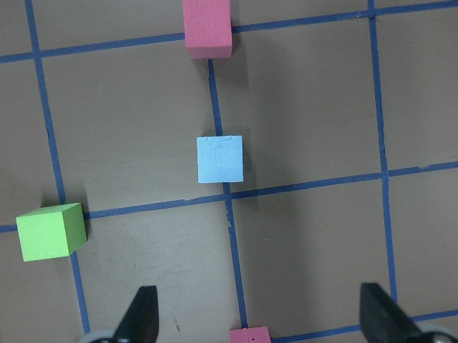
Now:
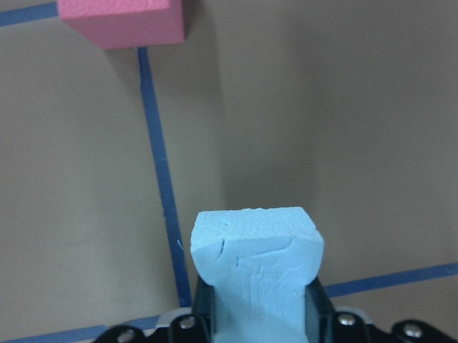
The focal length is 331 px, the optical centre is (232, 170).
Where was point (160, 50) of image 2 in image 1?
[219, 60]
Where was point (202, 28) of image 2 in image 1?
[240, 50]
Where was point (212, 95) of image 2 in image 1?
[244, 84]
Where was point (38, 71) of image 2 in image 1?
[157, 68]
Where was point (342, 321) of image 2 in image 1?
on the gripper
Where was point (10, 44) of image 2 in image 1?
[143, 53]
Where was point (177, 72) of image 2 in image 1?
[227, 72]
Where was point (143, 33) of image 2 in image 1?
[214, 53]
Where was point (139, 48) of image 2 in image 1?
[208, 59]
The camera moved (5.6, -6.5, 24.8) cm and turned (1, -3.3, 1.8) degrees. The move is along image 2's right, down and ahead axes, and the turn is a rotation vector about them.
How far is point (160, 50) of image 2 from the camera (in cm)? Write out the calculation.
In image 1: (219, 60)
Lens distortion: small
Corrected for the turn = (219, 60) rotated by (-1, 3.3, -1.8) degrees = (235, 67)
Disparity in x = 235 - 160 = 75 px
Pixels from centre = 235 - 232 = 3 px
Depth = (focal length · move right - pixels from centre · move ahead) / disparity = (331 · 5.6 - 3 · 24.8) / 75 = (1853.6 - 74.4) / 75 = 1779.2 / 75 = 23.7 cm
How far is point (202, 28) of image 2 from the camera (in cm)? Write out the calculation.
In image 1: (240, 50)
Lens distortion: small
Corrected for the turn = (240, 50) rotated by (-1, 3.3, -1.8) degrees = (255, 56)
Disparity in x = 255 - 202 = 53 px
Pixels from centre = 255 - 232 = 23 px
Depth = (focal length · move right - pixels from centre · move ahead) / disparity = (331 · 5.6 - 23 · 24.8) / 53 = (1853.6 - 570.4) / 53 = 1283.2 / 53 = 24.2 cm
